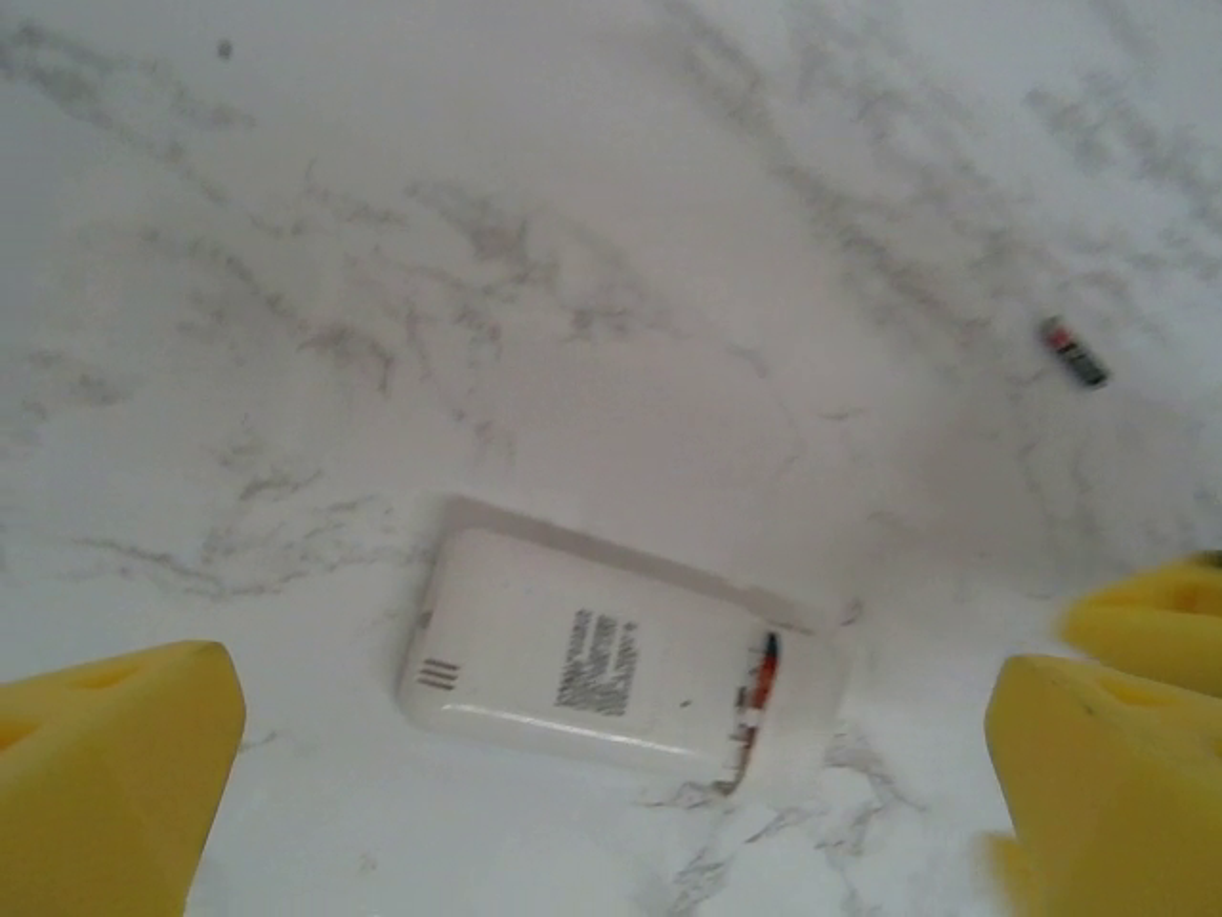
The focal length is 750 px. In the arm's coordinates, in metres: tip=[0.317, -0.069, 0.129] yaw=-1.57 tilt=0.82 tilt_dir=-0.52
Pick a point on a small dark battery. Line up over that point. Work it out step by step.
Small dark battery: at (1058, 339)
Spot straight below the gripper: (420, 636)
Error right in the image ~ 0.279 m
Error up in the image ~ 0.124 m
Image right, in the arm's axes = (cos(yaw), sin(yaw)) = (cos(-1.57), sin(-1.57)) = (0.001, -1.000)
Image up, in the arm's axes = (-sin(yaw), cos(yaw)) = (1.000, 0.001)
Move = error right * image right + error up * image up = 0.279 * (0.001, -1.000) + 0.124 * (1.000, 0.001) = (0.124, -0.279) m
Target = tip + move = (0.317, -0.069) + (0.124, -0.279) = (0.441, -0.348) m
Length of the move = sqrt(0.124**2 + (-0.279)**2) = 0.305 m
Lined up to begin with (within 0.02 m)? 0.305 >= 0.02, so no
